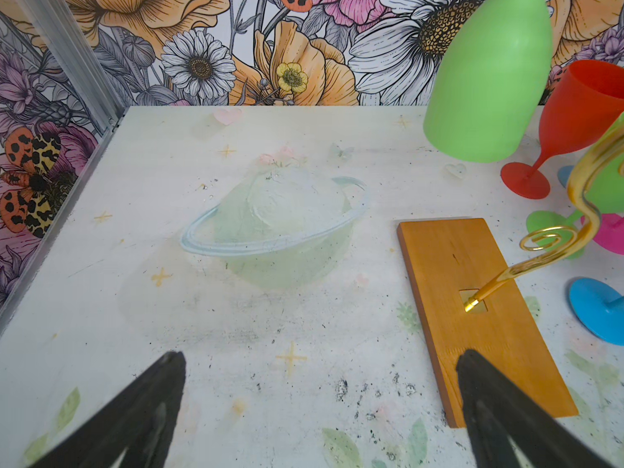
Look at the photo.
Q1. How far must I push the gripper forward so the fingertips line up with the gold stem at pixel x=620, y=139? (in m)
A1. 0.084 meters

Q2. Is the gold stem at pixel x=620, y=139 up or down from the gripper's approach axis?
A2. up

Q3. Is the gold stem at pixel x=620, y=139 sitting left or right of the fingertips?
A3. right

